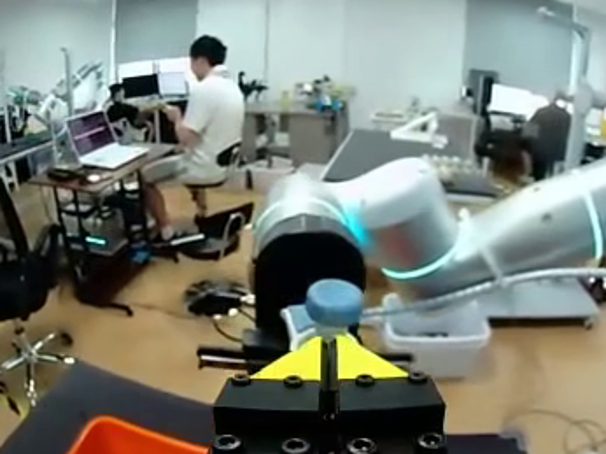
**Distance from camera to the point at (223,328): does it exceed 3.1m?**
No.

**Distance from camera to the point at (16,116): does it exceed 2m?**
Yes.

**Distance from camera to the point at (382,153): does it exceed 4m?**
No.

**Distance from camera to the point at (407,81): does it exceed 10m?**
No.

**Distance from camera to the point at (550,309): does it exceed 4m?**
No.

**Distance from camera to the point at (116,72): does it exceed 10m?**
No.

